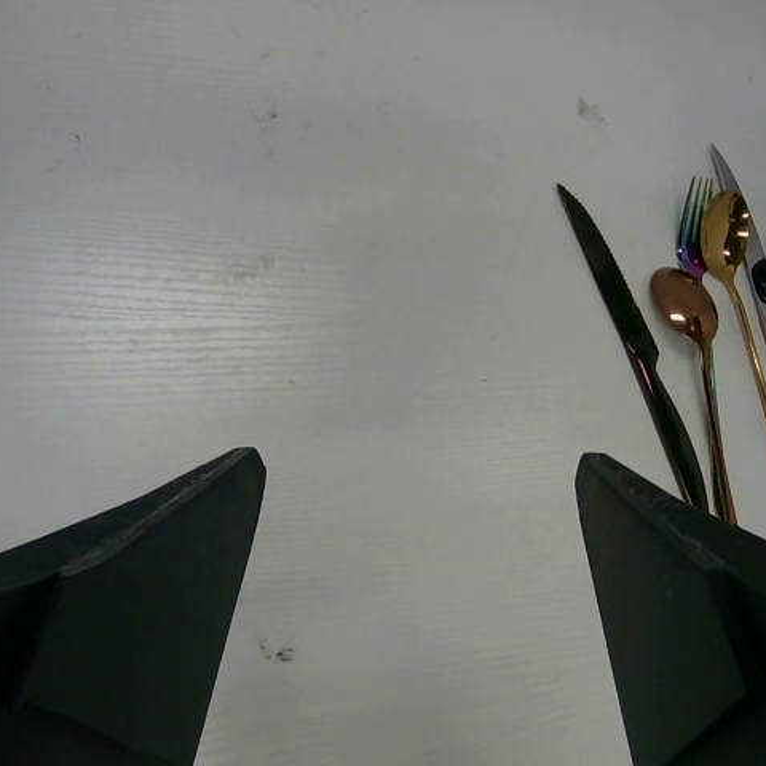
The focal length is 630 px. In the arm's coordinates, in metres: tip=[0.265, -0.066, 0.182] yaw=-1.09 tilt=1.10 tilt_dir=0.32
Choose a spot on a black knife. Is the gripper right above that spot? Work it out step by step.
Black knife: pixel (627, 343)
Going straight down, the gripper lands at: (328, 490)
Error right in the picture ≈ 0.171 m
Error up in the picture ≈ 0.088 m
Picture right, in the arm's axes = (cos(yaw), sin(yaw)) = (cos(-1.09), sin(-1.09)) = (0.462, -0.887)
Picture up, in the arm's axes = (-sin(yaw), cos(yaw)) = (0.887, 0.462)
Move = error right * picture right + error up * picture up = 0.171 * (0.462, -0.887) + 0.088 * (0.887, 0.462) = (0.157, -0.111) m
Target = tip + move = (0.265, -0.066) + (0.157, -0.111) = (0.422, -0.177) m
Length of the move = sqrt(0.157^2 + (-0.111)^2) = 0.192 m
Lined up (within 0.02 m)? 0.192 >= 0.02, so no
